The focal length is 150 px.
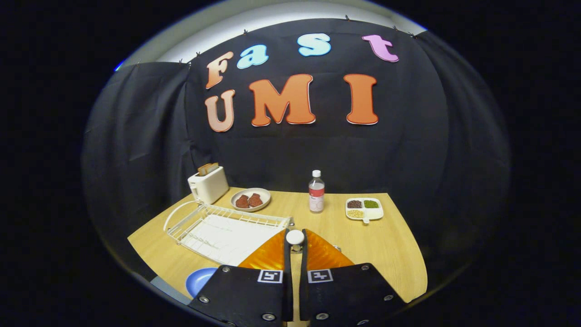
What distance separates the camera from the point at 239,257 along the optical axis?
33.5 centimetres

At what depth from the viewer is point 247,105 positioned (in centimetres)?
70.6

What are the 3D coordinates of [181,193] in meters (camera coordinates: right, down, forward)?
(-0.850, 0.204, 0.864)

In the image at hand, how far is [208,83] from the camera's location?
0.708 m

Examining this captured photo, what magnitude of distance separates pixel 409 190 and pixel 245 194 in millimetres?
874

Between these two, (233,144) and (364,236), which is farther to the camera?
(233,144)

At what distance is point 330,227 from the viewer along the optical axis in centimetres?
46.4

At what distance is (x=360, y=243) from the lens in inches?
14.56

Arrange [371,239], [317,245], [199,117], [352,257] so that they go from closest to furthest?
[317,245] → [352,257] → [371,239] → [199,117]

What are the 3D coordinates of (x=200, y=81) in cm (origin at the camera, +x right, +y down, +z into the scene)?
(-67.9, -71.9, 71.5)

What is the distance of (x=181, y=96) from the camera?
0.746 metres

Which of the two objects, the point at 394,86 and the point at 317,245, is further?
the point at 394,86

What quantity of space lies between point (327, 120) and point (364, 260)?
642 millimetres

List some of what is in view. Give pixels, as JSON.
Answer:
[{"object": "white round knob", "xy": [295, 236]}, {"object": "blue plate", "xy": [199, 279]}]

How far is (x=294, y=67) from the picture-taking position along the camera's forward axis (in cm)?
56.9

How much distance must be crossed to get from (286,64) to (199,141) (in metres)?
0.807

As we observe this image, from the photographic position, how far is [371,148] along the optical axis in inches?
24.74

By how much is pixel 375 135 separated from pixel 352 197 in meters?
0.346
